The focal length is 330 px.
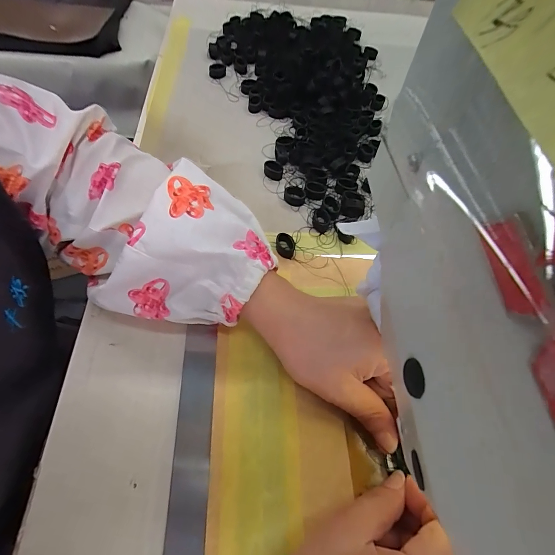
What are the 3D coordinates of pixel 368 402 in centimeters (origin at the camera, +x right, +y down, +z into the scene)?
(5.4, 7.5, 19.4)

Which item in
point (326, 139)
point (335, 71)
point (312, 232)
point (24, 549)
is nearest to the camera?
point (24, 549)

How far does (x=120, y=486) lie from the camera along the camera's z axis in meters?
0.19

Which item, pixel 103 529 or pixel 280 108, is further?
pixel 280 108

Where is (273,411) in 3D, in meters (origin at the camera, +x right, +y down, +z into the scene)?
(-0.002, 0.086, 0.208)

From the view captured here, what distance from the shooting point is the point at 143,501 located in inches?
7.42

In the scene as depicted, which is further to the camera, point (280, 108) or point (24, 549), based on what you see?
point (280, 108)

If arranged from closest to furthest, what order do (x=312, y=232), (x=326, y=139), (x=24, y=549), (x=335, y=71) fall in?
1. (x=24, y=549)
2. (x=312, y=232)
3. (x=326, y=139)
4. (x=335, y=71)

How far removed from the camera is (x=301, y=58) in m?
0.40

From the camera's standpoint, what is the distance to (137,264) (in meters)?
0.20

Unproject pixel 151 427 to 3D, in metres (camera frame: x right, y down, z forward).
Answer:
(-0.079, 0.093, 0.202)

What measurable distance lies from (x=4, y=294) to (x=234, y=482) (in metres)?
0.18

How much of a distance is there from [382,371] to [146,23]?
2.536 feet

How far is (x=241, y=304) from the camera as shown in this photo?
0.20 metres

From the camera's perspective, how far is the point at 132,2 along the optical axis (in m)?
0.66

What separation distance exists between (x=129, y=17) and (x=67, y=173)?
2.157ft

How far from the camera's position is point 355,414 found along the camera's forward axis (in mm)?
197

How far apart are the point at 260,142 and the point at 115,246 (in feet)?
0.67

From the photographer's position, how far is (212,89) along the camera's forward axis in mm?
397

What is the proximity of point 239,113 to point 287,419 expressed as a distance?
333mm

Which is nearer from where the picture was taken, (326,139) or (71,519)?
(71,519)

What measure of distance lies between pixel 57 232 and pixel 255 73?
315mm

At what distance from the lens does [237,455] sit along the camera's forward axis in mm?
195
